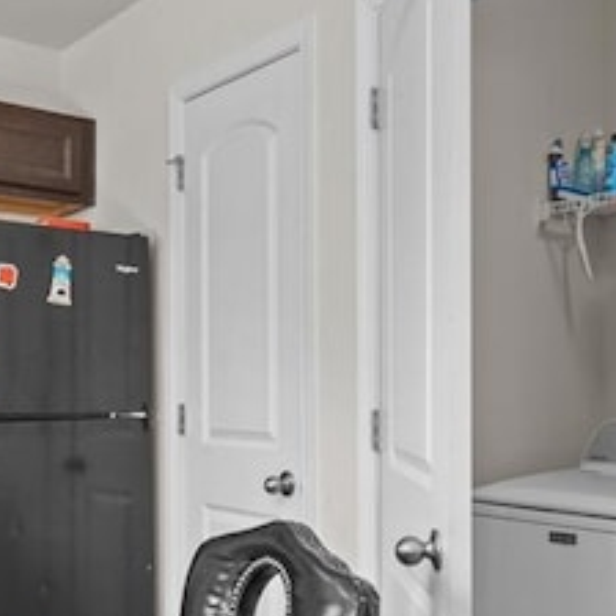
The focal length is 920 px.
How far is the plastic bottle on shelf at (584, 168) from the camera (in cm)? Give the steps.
Endpoints: (590, 133), (583, 195)
Actual size ≈ 16.6 cm
Apparent size = √((590 − 583)² + (195 − 133)²) = 62 px
Depth = focal length × actual size / apparent size = 920 × 16.6 / 62 = 246.3 cm
